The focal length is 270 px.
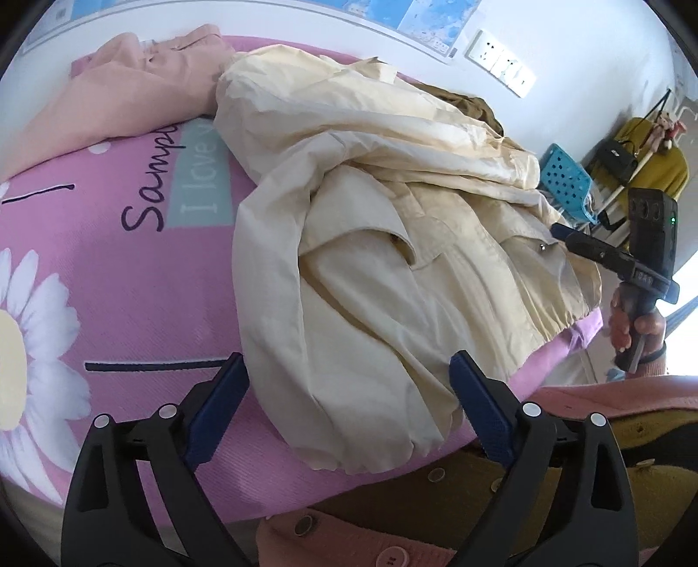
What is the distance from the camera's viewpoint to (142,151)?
0.17 metres

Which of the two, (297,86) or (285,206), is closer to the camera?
(285,206)

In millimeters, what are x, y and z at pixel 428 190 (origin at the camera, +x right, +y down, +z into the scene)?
(72, -86, 233)

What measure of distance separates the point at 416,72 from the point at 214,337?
0.64 metres

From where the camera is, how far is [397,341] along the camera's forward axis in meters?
0.10

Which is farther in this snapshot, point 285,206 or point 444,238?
point 444,238

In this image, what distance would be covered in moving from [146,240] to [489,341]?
0.801 ft

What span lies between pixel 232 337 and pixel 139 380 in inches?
2.26

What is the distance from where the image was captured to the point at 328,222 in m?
0.12

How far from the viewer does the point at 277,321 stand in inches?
3.53

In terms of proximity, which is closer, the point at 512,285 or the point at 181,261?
the point at 181,261

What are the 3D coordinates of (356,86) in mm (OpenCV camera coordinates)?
(7, -212, 233)

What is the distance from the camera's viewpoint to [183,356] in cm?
11.4

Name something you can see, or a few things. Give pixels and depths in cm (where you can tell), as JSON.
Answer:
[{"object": "pink bed sheet", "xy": [130, 284], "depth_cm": 11.8}, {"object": "large cream jacket", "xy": [392, 261]}, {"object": "pink garment", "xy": [130, 96]}, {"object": "blue perforated stool", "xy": [562, 179], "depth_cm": 73.3}]

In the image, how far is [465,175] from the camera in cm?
23.6

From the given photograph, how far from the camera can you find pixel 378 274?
118 mm

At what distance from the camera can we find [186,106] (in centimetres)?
18.8

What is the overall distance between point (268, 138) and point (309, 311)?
0.13 metres
